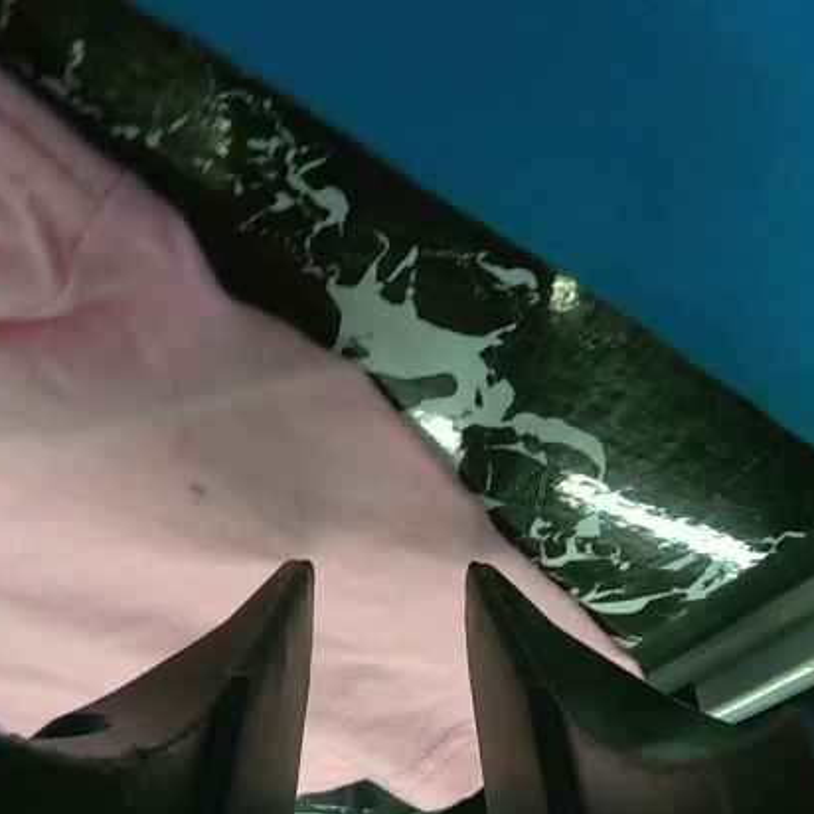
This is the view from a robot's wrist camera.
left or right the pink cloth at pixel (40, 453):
left
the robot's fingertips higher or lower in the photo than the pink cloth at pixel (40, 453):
lower
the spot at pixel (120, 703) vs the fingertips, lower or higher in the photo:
lower
